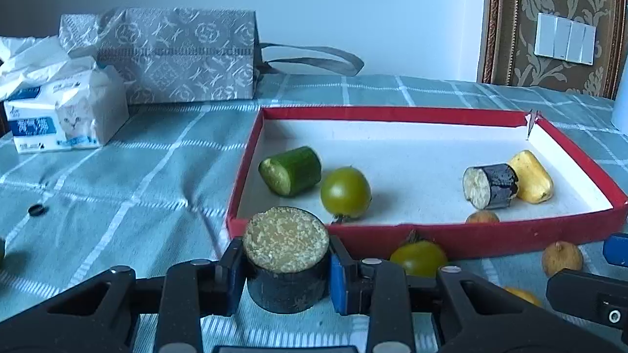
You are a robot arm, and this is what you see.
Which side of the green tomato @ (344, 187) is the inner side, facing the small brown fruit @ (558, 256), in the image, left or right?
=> right
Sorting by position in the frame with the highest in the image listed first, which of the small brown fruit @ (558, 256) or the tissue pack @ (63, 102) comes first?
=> the tissue pack
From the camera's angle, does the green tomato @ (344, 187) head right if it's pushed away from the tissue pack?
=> yes
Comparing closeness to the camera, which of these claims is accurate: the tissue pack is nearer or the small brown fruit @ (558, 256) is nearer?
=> the small brown fruit is nearer
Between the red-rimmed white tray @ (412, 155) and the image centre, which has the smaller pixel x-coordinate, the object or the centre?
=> the centre
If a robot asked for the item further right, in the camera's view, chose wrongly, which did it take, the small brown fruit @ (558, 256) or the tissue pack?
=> the tissue pack
